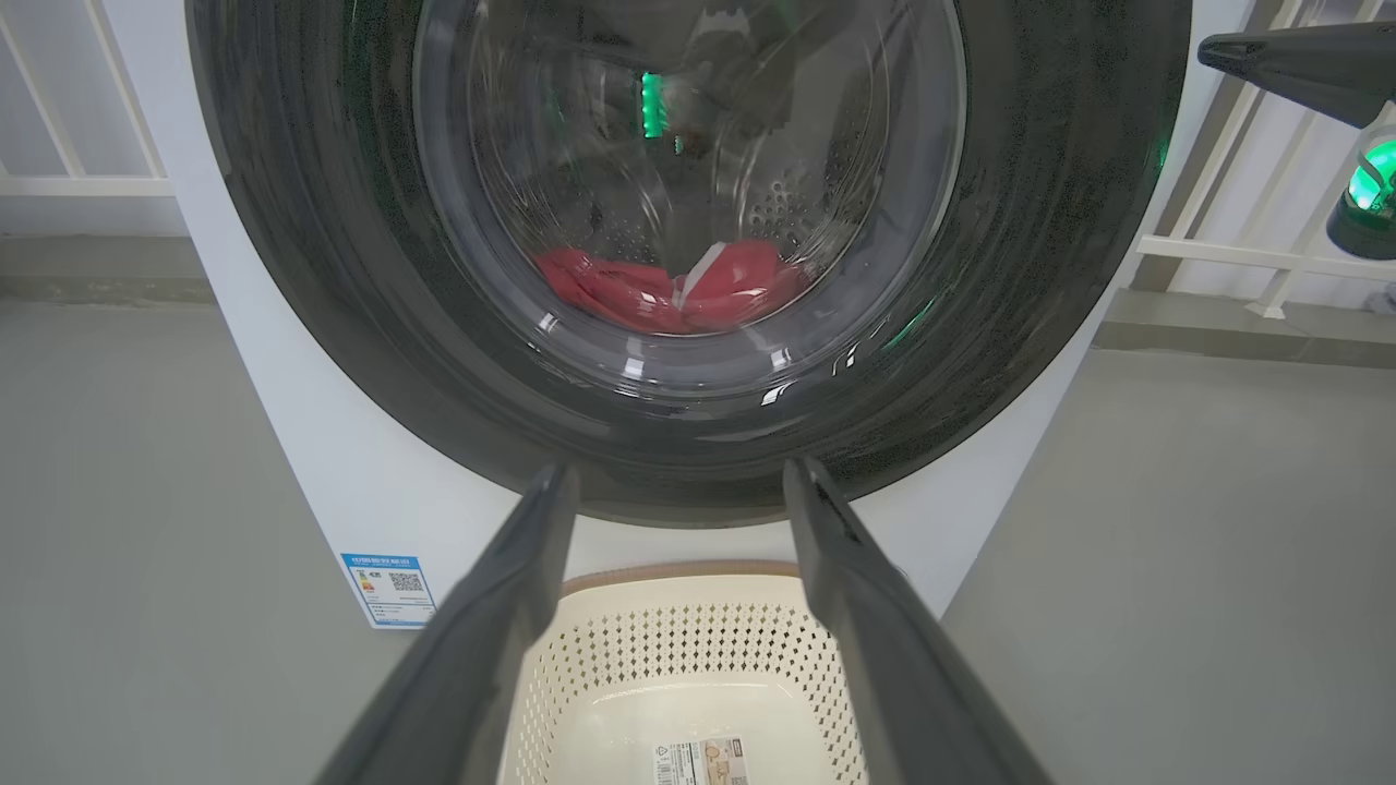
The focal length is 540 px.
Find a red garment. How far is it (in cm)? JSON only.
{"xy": [748, 281], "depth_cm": 40.4}
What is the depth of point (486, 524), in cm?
42.8
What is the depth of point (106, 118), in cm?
83.8
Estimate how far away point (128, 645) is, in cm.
48.1
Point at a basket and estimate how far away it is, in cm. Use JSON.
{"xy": [681, 690], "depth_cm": 48.7}
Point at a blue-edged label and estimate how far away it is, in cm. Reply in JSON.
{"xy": [389, 579], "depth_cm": 46.0}
